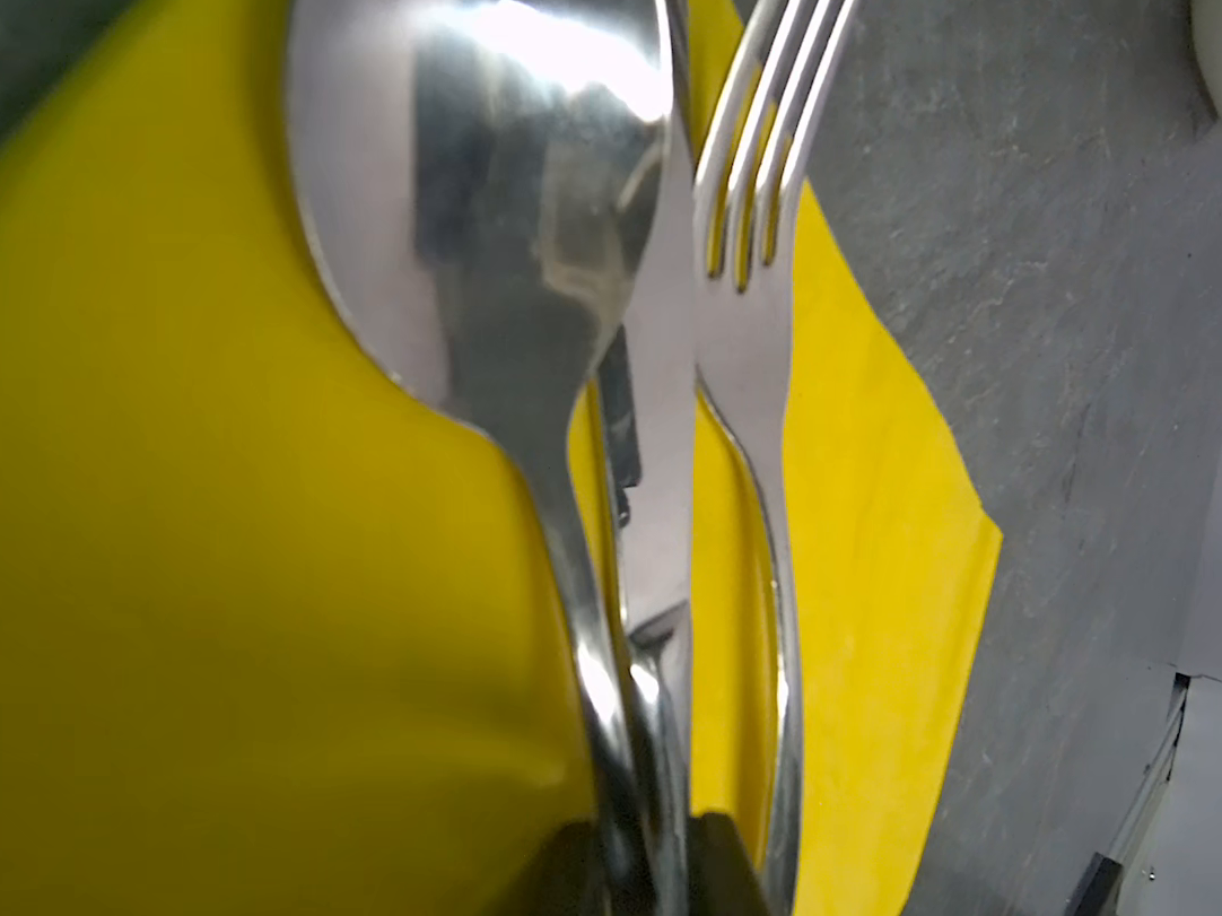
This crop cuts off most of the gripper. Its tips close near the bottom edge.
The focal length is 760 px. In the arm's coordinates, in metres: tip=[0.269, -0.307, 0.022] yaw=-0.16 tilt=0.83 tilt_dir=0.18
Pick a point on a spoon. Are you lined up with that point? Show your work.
Spoon: at (482, 115)
Going straight down, the gripper lands at: (623, 871)
Offset right in the picture ≈ -0.019 m
Offset up in the picture ≈ 0.080 m
Picture right, in the arm's axes = (cos(yaw), sin(yaw)) = (cos(-0.16), sin(-0.16)) = (0.987, -0.159)
Picture up, in the arm's axes = (-sin(yaw), cos(yaw)) = (0.159, 0.987)
Move = offset right * picture right + offset up * picture up = -0.019 * (0.987, -0.159) + 0.080 * (0.159, 0.987) = (-0.006, 0.082) m
Target = tip + move = (0.269, -0.307) + (-0.006, 0.082) = (0.263, -0.225) m
Length of the move = sqrt((-0.006)^2 + 0.082^2) = 0.082 m
Lined up (within 0.02 m)? 0.082 >= 0.02, so no
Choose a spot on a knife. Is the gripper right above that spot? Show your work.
Knife: at (663, 420)
Going straight down, the gripper lands at: (623, 871)
Offset right in the picture ≈ 0.009 m
Offset up in the picture ≈ 0.051 m
Picture right, in the arm's axes = (cos(yaw), sin(yaw)) = (cos(-0.16), sin(-0.16)) = (0.987, -0.159)
Picture up, in the arm's axes = (-sin(yaw), cos(yaw)) = (0.159, 0.987)
Move = offset right * picture right + offset up * picture up = 0.009 * (0.987, -0.159) + 0.051 * (0.159, 0.987) = (0.017, 0.049) m
Target = tip + move = (0.269, -0.307) + (0.017, 0.049) = (0.286, -0.258) m
Length of the move = sqrt(0.017^2 + 0.049^2) = 0.052 m
Lined up (within 0.02 m)? 0.052 >= 0.02, so no
